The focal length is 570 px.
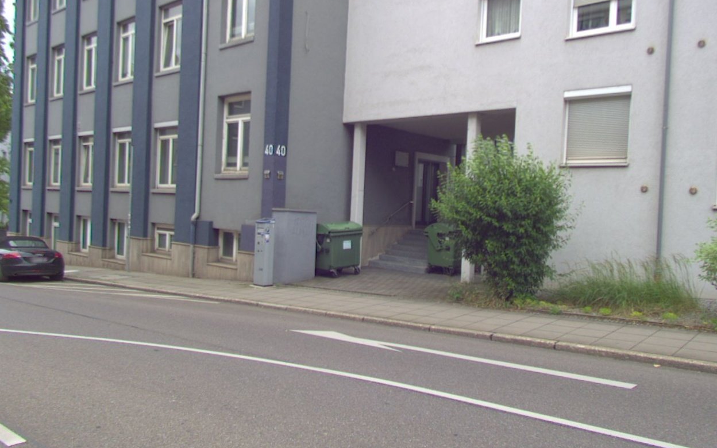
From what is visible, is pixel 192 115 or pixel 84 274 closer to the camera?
pixel 192 115

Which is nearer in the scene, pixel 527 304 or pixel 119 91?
pixel 527 304

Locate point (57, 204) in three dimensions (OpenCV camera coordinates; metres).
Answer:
(-12.84, -0.80, 24.40)

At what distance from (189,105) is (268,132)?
154 inches

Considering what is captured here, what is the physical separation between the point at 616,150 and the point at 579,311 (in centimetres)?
395

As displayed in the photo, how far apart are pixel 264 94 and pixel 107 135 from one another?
8.98 metres

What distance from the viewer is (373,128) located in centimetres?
1805

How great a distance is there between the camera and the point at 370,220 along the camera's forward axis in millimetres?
18144

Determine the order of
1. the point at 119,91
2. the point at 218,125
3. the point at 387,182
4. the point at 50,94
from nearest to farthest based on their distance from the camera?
1. the point at 218,125
2. the point at 387,182
3. the point at 119,91
4. the point at 50,94

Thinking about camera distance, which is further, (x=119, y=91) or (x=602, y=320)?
(x=119, y=91)

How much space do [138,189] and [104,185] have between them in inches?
102

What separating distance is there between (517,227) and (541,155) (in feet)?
10.5

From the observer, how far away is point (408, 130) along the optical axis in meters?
19.0

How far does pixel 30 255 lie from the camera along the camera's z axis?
55.7 feet

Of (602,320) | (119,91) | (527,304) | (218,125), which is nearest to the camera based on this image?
(602,320)

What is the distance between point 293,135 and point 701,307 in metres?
10.3

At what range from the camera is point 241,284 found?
15534 millimetres

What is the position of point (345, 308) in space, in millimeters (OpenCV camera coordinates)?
(-248, 1591, 11076)

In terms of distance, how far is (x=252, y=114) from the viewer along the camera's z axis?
1881cm

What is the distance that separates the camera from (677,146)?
36.4ft

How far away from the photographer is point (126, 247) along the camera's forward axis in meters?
19.8

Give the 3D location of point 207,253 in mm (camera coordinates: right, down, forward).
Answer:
(-4450, 838, 16858)

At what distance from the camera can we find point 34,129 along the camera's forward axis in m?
26.3
